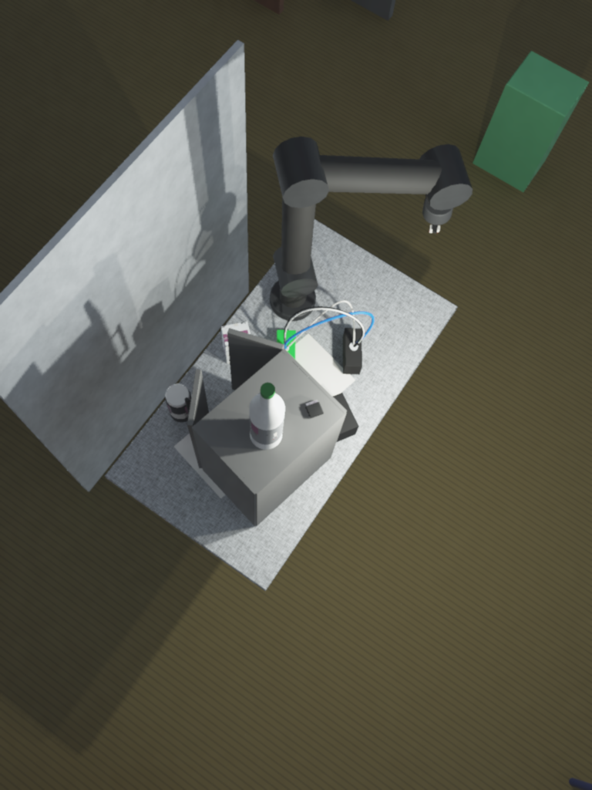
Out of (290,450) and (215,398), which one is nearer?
(290,450)

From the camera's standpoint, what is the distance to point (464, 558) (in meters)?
2.973

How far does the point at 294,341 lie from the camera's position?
2.258m

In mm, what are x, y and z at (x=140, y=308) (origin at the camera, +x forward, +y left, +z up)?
(2416, 489, 270)

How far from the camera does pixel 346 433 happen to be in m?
2.191

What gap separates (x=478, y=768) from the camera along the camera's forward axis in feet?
8.931

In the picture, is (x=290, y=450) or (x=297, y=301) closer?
(x=290, y=450)

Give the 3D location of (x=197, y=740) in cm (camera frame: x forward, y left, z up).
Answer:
(270.9, 34.7, -121.7)

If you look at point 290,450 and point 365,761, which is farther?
point 365,761

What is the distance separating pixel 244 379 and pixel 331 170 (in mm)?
658

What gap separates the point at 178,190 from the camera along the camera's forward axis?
85.57 inches

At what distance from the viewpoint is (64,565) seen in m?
2.891

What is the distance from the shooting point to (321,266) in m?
2.434

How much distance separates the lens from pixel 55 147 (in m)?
3.526

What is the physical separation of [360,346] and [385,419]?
933mm

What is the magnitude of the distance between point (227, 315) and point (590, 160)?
1904 millimetres

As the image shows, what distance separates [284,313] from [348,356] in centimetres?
24.5
